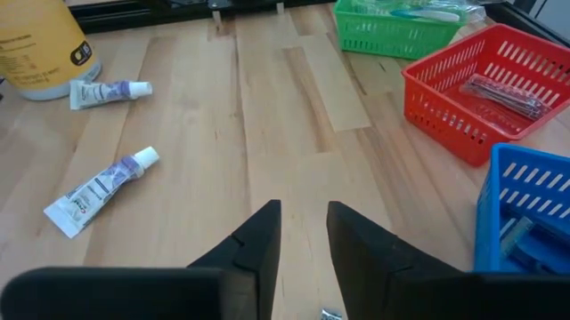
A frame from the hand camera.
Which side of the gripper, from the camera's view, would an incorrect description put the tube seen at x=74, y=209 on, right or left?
right
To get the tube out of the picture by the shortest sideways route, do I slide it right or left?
left
